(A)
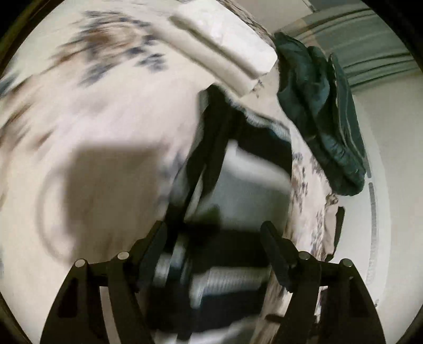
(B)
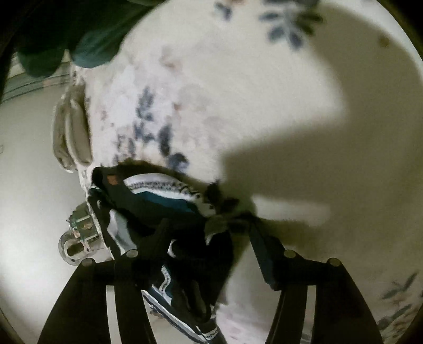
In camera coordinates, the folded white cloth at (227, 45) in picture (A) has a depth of 0.211 m.
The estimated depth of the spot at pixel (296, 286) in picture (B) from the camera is 0.050 m.
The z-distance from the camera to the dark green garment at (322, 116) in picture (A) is 0.465 m.
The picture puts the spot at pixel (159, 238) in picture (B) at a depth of 0.088 m.
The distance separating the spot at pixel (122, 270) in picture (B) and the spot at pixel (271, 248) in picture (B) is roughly 0.076 m.
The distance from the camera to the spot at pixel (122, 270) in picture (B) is 0.056 m.
